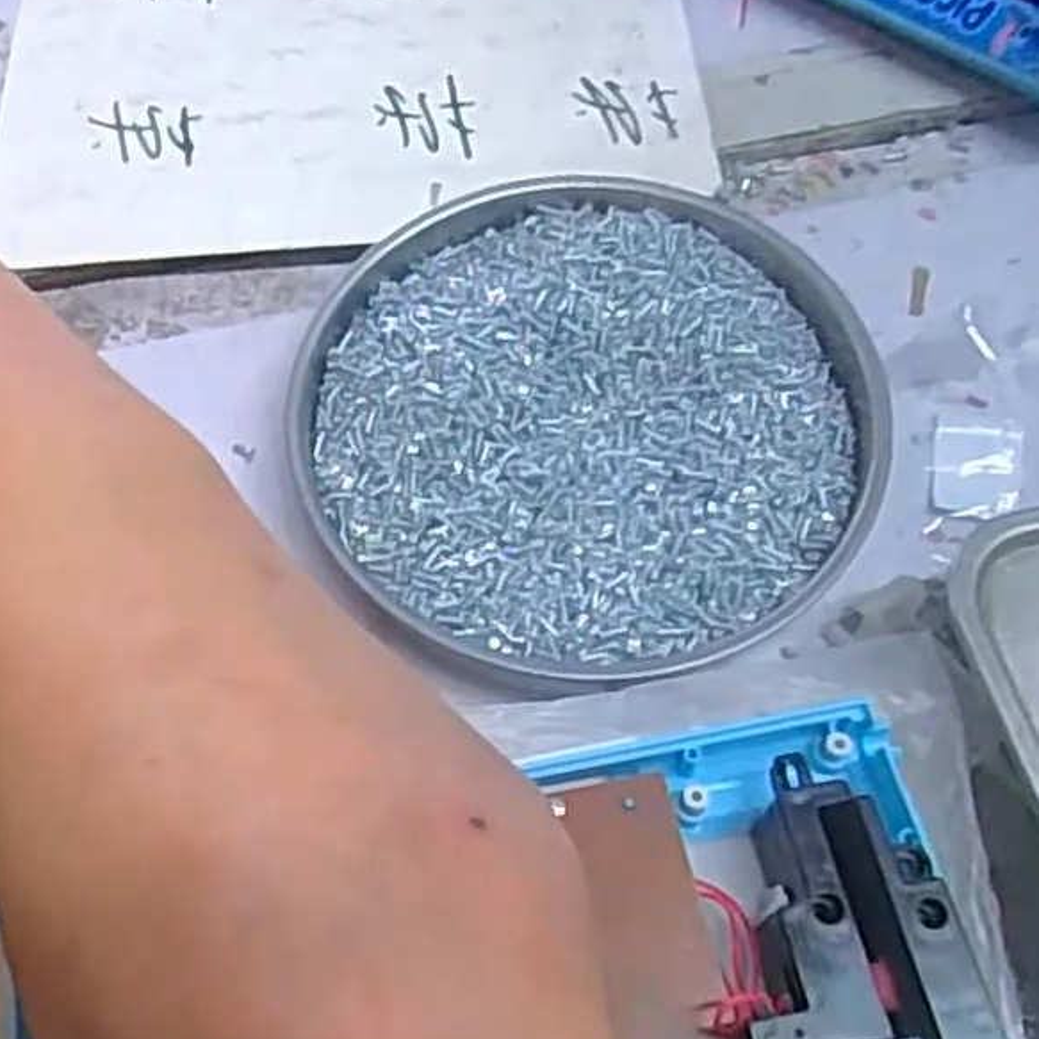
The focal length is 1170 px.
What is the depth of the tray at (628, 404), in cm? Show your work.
Opposite edges: (288, 434), (893, 434)
Actual size ≈ 14.7 cm
Size in the image = 893 - 288 = 605 px
Distance = focal length * actual size / size in the image = 1170 * 14.7 / 605 = 28.4 cm
